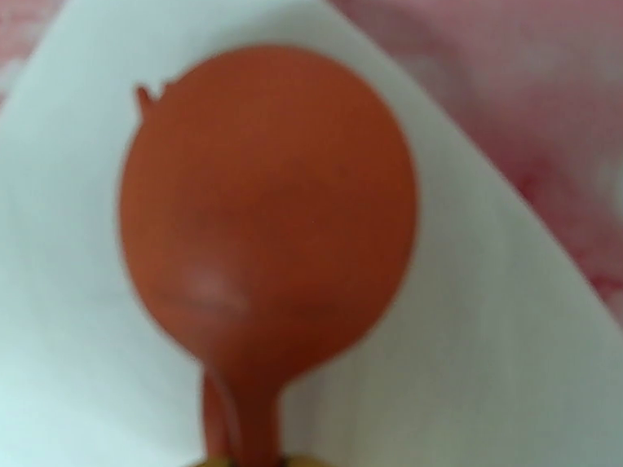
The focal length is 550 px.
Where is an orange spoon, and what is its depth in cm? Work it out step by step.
Position in the image: (269, 188)
Edges: (167, 332), (416, 219)
Span in the image = √((416 − 167)² + (332 − 219)²) = 273 px
Physical span ≈ 3.6 cm
Depth = focal length × physical span / span in the image = 550 × 3.6 / 273 = 7.3 cm
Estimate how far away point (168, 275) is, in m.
0.069
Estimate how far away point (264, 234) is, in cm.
6.7
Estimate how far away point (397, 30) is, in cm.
8.2
